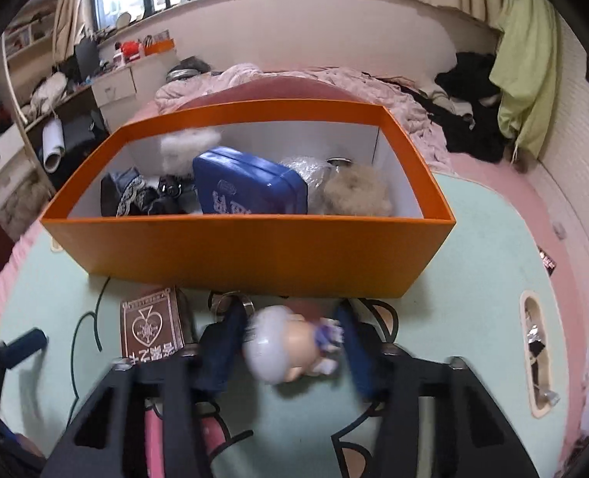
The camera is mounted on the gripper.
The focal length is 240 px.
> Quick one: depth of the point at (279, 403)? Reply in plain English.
Roughly 96 millimetres from the viewpoint.
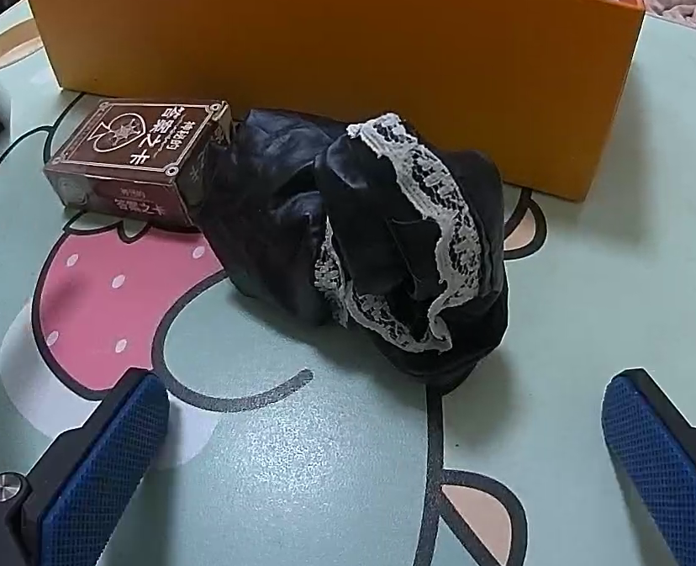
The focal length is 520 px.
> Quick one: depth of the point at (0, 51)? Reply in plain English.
Roughly 280 millimetres from the viewpoint.
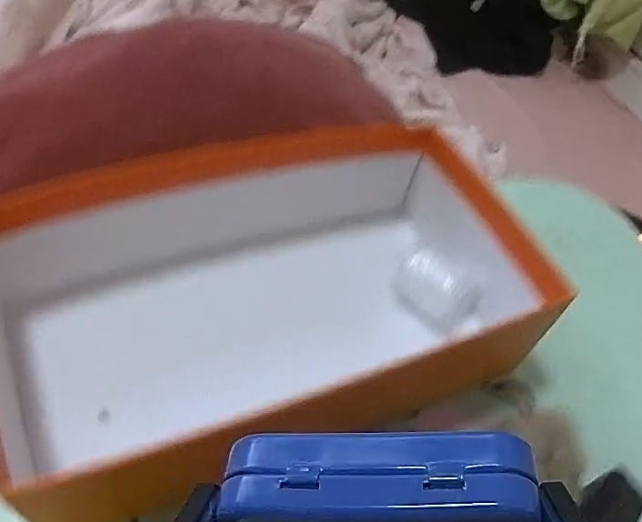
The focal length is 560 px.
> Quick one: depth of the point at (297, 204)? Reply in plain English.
Roughly 294 millimetres from the viewpoint.
